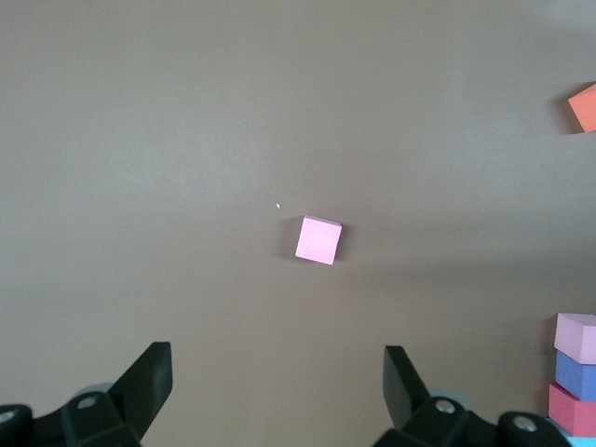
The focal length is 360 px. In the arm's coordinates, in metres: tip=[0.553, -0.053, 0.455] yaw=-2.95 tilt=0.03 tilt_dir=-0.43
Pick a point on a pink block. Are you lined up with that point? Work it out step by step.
Pink block: pixel (319, 235)
Spot straight below the gripper: (302, 249)
Gap right in the image ≈ 0.028 m
Gap up in the image ≈ 0.023 m
Image right, in the arm's axes = (cos(yaw), sin(yaw)) = (cos(-2.95), sin(-2.95)) = (-0.982, -0.190)
Image up, in the arm's axes = (-sin(yaw), cos(yaw)) = (0.190, -0.982)
Move = gap right × image right + gap up × image up = 0.028 × (-0.982, -0.190) + 0.023 × (0.190, -0.982) = (-0.023, -0.028) m
Target = tip + move = (0.553, -0.053) + (-0.023, -0.028) = (0.530, -0.081) m
Distance to move = √((-0.023)² + (-0.028)²) = 0.036 m
Lined up (within 0.02 m)? 0.036 ≥ 0.02, so no
